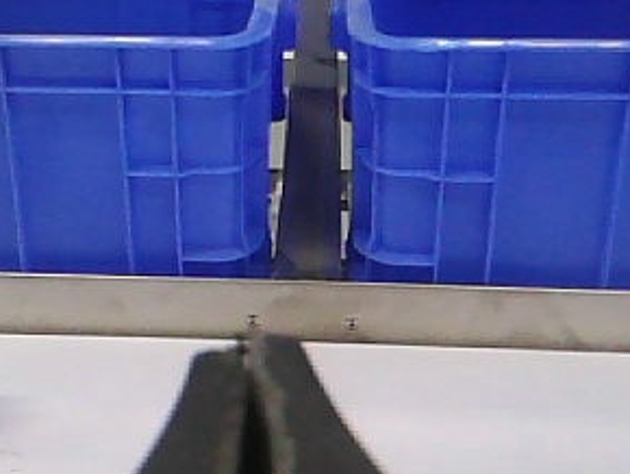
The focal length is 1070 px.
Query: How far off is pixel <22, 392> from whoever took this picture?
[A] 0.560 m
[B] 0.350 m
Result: A
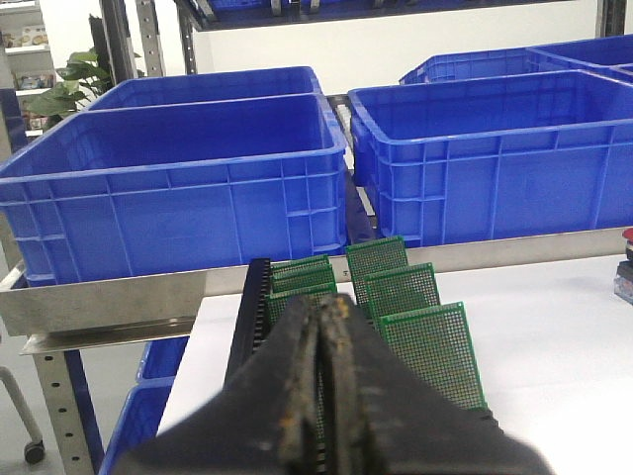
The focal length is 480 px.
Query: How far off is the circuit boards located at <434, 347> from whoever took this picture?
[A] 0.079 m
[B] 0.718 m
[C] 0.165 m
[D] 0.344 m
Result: D
